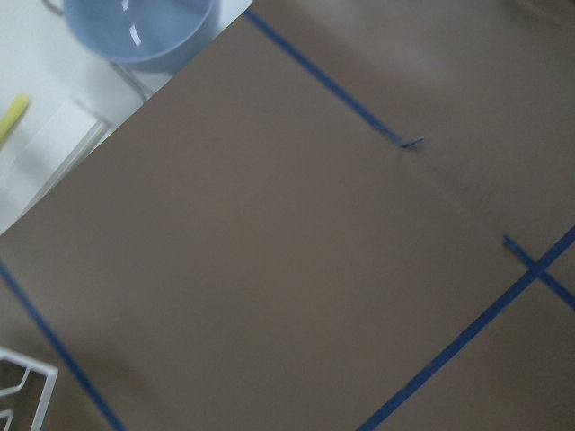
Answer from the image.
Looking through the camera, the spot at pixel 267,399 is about 393 mm away.
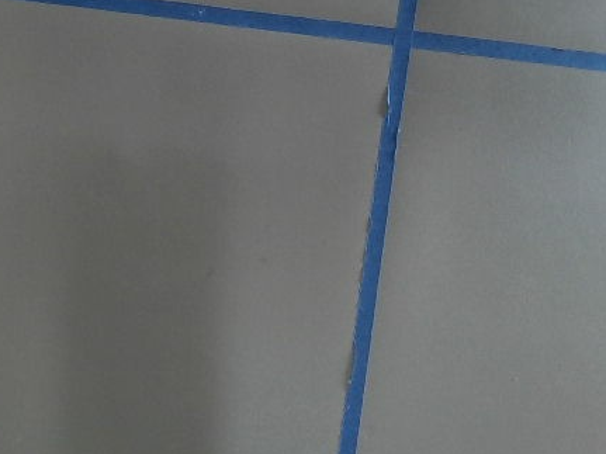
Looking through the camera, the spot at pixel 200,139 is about 374 mm away.
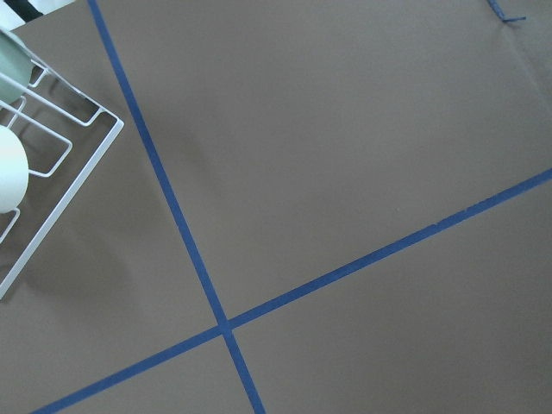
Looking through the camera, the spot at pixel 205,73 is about 435 mm away.
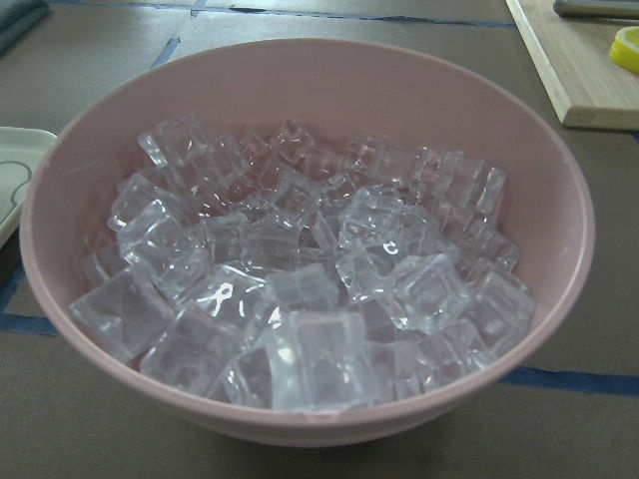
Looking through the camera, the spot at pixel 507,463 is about 193 mm away.
